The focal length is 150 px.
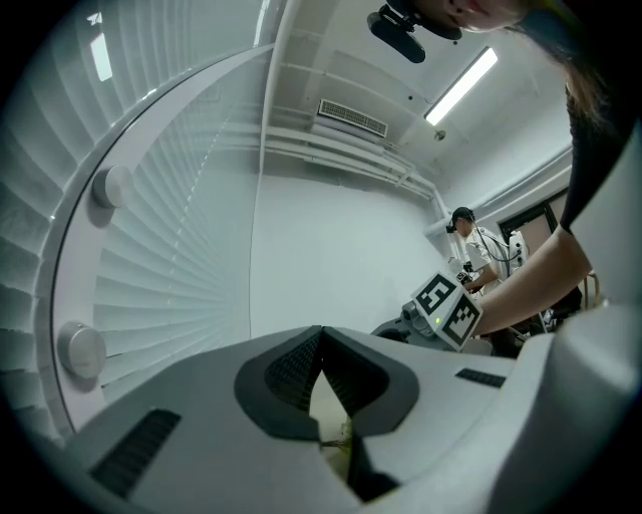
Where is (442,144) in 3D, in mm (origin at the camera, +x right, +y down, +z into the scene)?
(2243, -2048, 1979)

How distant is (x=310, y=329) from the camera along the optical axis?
103mm

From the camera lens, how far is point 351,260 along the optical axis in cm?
176.3

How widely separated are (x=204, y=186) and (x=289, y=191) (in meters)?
1.66

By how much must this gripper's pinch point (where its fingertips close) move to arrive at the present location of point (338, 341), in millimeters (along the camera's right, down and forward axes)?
(3, 2, -22)

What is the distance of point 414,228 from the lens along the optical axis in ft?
8.10

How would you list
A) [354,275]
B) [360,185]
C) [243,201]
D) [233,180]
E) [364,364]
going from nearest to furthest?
1. [364,364]
2. [233,180]
3. [243,201]
4. [354,275]
5. [360,185]

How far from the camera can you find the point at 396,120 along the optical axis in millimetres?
1726

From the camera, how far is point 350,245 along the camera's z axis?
1833 millimetres

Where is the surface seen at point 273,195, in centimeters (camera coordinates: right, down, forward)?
(-58.5, -71.3, 171.2)

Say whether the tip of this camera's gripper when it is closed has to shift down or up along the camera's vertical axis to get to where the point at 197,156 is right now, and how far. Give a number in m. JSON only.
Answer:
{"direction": "up", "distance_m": 0.251}

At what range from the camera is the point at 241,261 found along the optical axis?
83.3cm

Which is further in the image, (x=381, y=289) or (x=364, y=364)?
(x=381, y=289)

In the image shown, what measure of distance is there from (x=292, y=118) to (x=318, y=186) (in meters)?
0.99

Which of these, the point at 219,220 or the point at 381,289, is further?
the point at 381,289

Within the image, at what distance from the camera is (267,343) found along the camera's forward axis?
77mm

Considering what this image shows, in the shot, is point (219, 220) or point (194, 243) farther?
point (219, 220)

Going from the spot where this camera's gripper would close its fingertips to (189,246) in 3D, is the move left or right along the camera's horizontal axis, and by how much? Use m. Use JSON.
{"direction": "left", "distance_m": 0.273}

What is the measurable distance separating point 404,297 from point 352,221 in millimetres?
1256

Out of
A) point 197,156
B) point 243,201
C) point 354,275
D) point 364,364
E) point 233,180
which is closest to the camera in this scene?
point 364,364

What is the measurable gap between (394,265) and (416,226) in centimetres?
114.7

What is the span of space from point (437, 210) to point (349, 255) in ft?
7.20

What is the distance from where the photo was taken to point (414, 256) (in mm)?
2206

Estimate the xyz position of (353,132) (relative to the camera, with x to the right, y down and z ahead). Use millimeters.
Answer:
(390, -1506, 1544)

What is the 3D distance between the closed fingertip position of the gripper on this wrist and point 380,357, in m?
0.05

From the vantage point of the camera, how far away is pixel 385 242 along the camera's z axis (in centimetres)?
206.8

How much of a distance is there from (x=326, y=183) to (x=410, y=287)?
193.9cm
